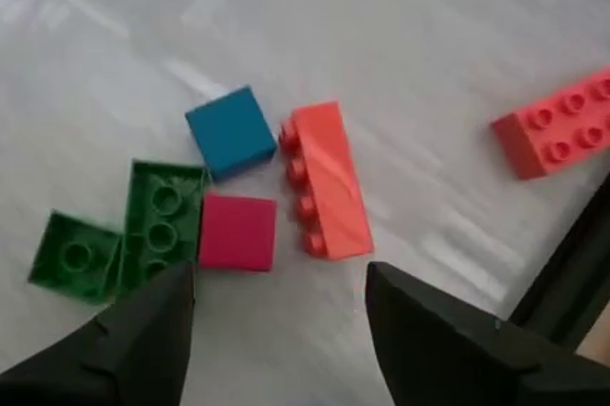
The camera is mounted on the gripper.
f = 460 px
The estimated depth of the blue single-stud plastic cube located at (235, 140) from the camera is 194 mm.
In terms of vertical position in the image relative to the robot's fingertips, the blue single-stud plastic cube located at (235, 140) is further up.
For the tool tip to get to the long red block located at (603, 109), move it 153 mm to the right, 23 mm up and 113 mm forward.
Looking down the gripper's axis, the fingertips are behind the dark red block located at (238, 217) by 82 mm.
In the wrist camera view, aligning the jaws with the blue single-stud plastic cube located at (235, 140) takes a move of 13 mm to the left and 12 mm up.
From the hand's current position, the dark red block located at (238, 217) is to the left.
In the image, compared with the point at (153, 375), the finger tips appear higher.
